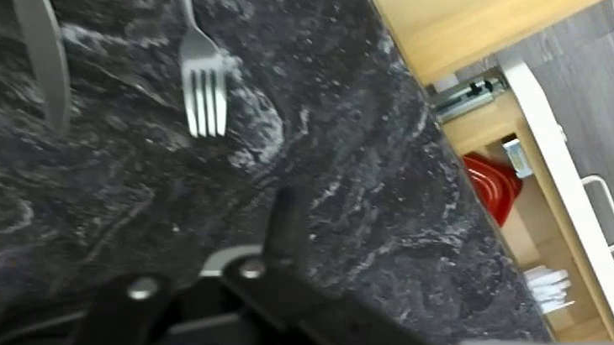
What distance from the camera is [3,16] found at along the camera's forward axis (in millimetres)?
386

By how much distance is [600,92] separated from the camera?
140.5 centimetres

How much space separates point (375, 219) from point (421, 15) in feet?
0.62

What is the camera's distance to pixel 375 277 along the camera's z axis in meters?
0.50

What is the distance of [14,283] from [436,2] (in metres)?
0.41

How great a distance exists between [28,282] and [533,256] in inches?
20.49

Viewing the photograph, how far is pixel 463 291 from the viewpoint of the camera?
503mm

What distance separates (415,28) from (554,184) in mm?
182

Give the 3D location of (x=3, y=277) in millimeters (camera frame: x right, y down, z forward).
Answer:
(-234, 81, 508)

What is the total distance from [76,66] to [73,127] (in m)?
0.04

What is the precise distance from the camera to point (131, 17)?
1.255 feet

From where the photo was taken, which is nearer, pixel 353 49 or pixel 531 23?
pixel 353 49

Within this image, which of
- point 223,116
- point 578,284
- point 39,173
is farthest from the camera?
point 578,284

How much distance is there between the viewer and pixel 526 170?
0.54 m

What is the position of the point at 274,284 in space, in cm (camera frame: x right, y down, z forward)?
(-0.6, 2.0, 11.2)

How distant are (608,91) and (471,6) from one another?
1055mm

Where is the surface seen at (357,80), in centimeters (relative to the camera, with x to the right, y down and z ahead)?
(3.3, -6.1, 40.1)

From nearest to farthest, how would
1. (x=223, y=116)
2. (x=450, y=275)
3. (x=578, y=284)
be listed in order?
(x=223, y=116)
(x=450, y=275)
(x=578, y=284)

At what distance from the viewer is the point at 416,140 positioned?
0.42 metres

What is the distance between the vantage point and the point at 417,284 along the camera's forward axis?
0.50 metres

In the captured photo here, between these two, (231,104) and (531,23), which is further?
(531,23)

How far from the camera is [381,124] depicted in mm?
419
